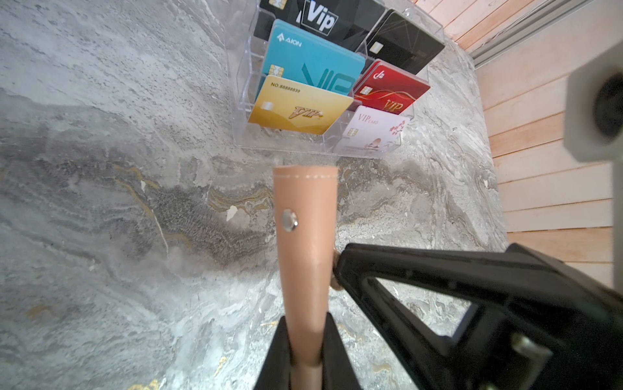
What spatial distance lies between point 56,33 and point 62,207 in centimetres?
10.6

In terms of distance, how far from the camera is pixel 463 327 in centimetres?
9.6

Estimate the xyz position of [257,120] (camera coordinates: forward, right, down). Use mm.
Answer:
(196, -42, -67)

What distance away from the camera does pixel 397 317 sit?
0.330 feet

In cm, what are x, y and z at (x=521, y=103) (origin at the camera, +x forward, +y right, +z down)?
(54.0, 53.9, -22.5)

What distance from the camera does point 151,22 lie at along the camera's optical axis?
0.171 m

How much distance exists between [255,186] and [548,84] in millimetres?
722

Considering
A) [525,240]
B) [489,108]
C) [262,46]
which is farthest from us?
[489,108]

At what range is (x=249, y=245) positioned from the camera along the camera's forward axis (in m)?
0.184

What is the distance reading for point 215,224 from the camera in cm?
17.3

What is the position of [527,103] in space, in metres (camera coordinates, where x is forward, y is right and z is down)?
(0.532, 0.544, -0.221)

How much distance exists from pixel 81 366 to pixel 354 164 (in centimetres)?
26.9

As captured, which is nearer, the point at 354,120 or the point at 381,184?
the point at 354,120

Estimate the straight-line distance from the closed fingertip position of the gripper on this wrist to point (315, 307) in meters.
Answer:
0.030

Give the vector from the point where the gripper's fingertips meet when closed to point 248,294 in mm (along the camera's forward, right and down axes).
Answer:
(83, -45, 20)

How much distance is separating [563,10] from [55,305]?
89.7cm

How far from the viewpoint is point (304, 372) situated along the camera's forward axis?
2.92 inches

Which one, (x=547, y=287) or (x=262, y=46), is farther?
(x=262, y=46)

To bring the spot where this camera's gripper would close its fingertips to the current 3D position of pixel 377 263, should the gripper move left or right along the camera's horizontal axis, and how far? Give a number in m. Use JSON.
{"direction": "right", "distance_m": 0.034}

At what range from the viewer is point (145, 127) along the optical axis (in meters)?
0.159

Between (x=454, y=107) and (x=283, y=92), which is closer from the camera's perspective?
(x=283, y=92)

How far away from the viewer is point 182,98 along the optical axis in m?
0.175

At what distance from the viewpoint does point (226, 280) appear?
17.0cm

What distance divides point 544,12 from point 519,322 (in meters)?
0.764

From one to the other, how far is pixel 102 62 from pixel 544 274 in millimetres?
263

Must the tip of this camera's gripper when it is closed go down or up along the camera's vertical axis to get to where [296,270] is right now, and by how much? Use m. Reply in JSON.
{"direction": "up", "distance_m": 0.030}

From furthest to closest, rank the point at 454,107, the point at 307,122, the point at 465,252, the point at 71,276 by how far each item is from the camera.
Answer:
the point at 454,107 → the point at 307,122 → the point at 71,276 → the point at 465,252
